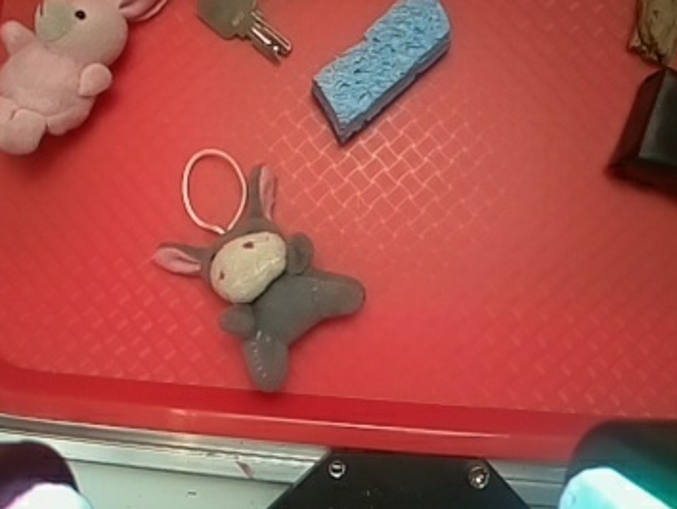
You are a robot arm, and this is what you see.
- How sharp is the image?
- The image is somewhat soft and grainy, though the main objects are still easy to make out.
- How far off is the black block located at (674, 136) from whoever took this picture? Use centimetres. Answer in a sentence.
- Its depth is about 28.0 cm.
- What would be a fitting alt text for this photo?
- Two small plush toys, a key, a sponge and other small items lie on a red tray, seen from above.
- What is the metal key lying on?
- The metal key is lying on the red tray.
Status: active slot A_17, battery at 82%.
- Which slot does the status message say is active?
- The active slot is A_17.
